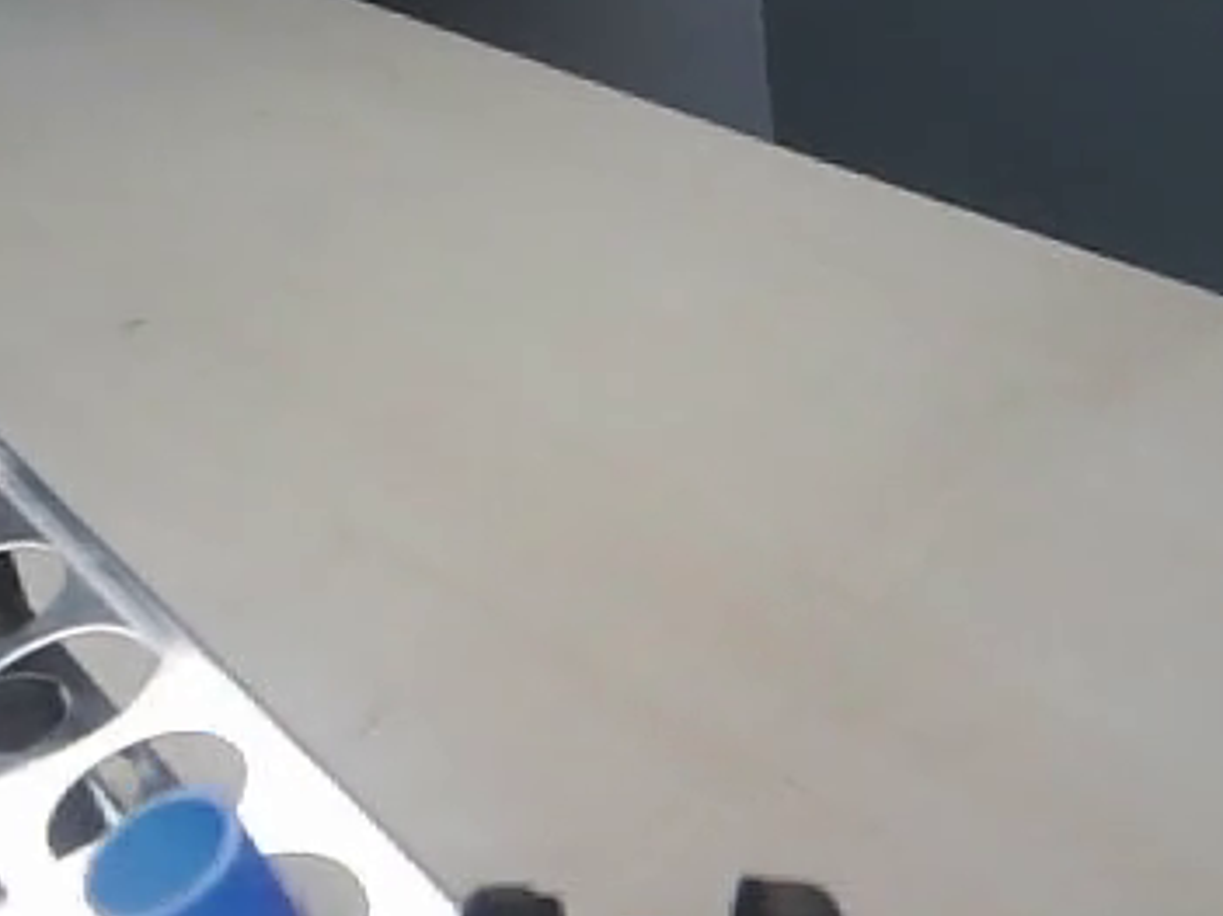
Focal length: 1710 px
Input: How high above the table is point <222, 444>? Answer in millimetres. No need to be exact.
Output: 0 millimeters
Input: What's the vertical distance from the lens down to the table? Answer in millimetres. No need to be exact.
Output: 198 millimeters
